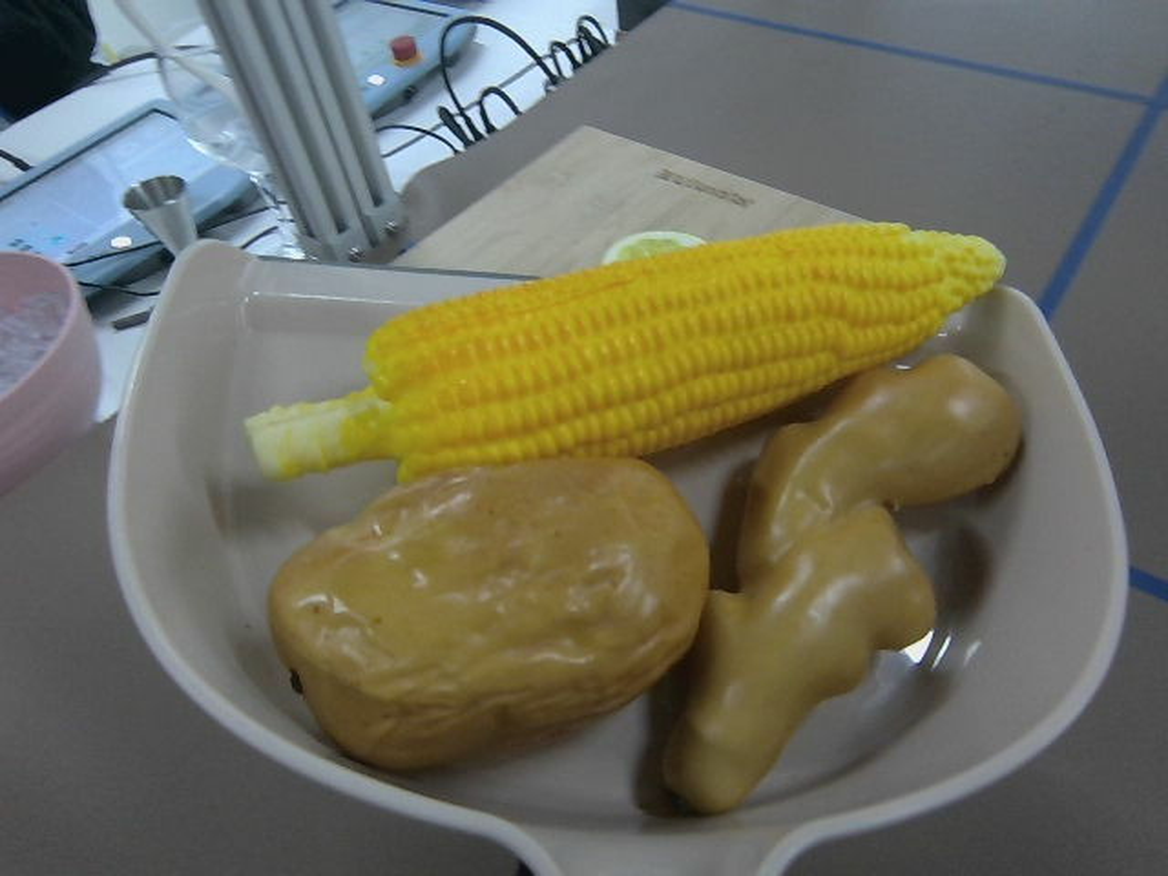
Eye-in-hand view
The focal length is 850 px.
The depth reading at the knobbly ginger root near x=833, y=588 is 181 mm.
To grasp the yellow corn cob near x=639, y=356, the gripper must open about 45 mm.
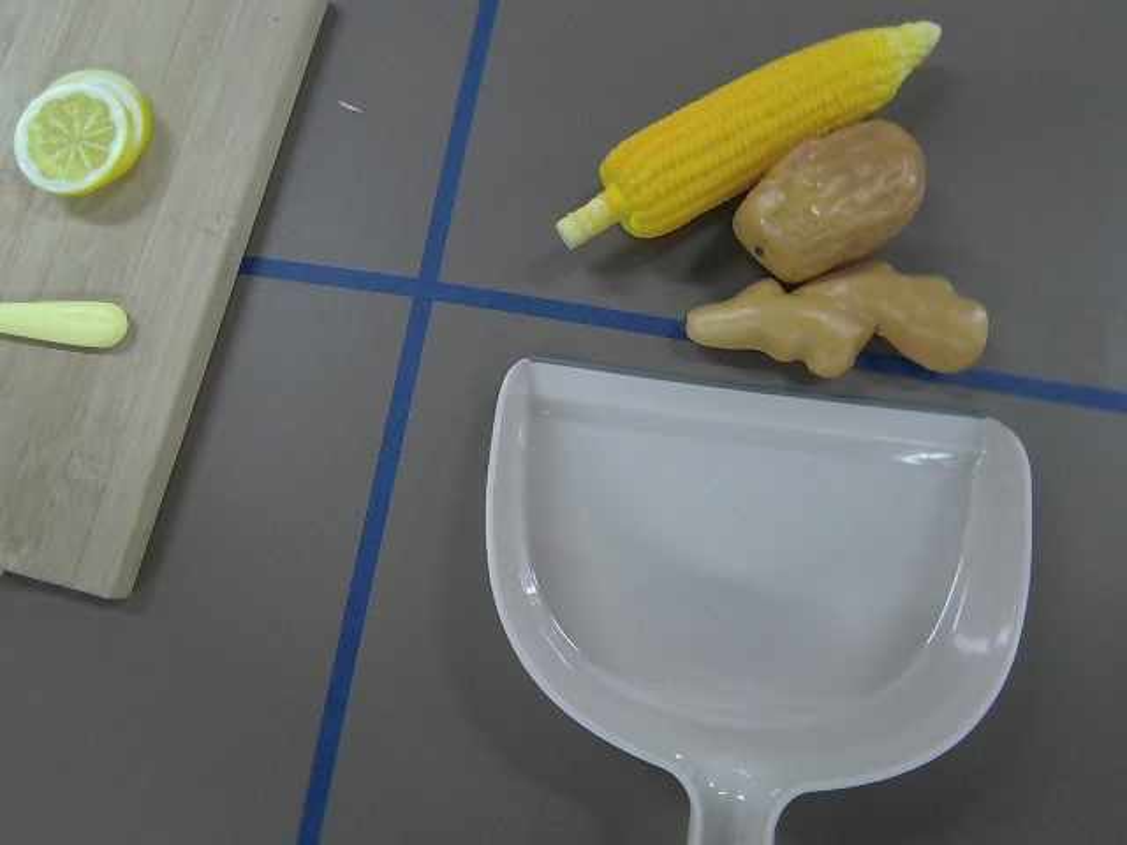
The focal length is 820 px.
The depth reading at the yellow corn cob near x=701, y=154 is 364 mm.
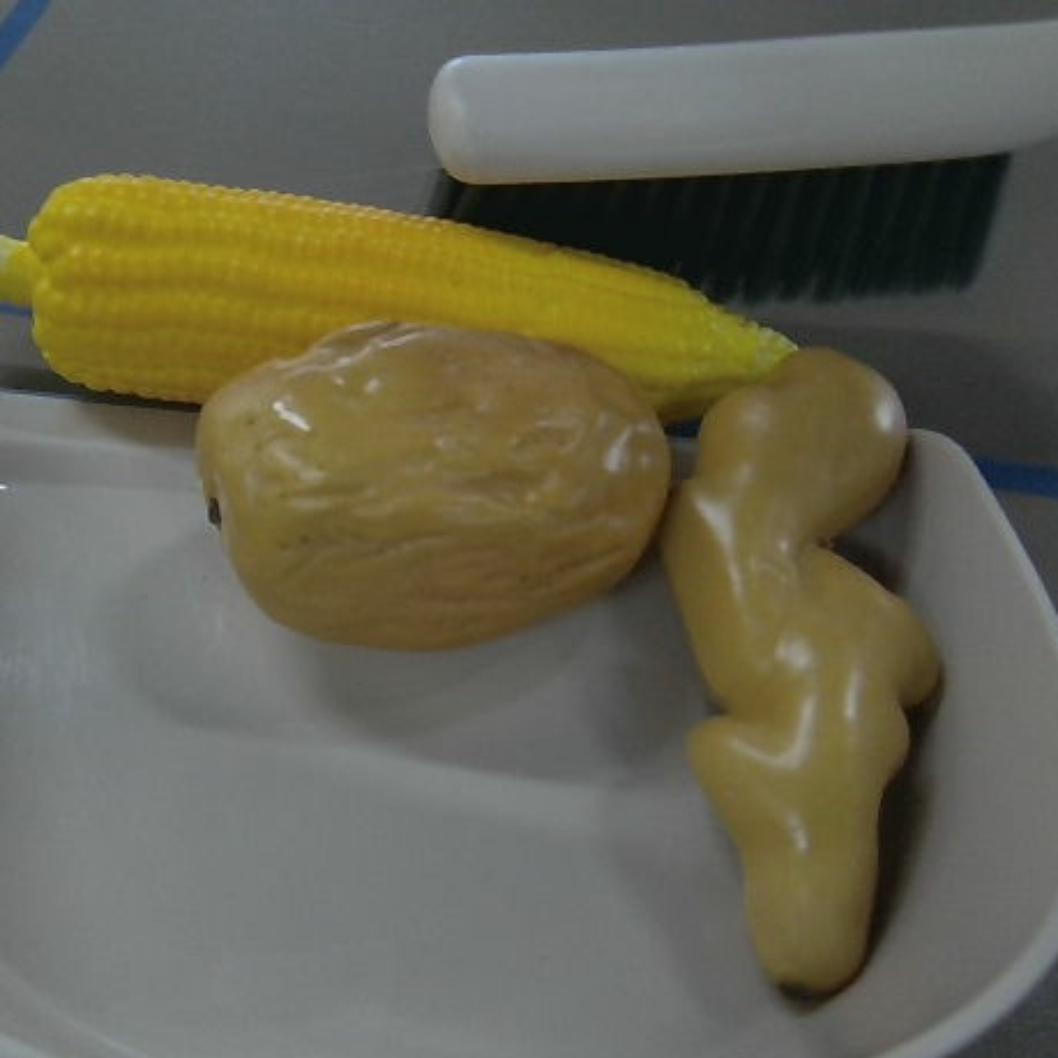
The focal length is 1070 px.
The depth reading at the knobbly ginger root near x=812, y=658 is 194 mm.
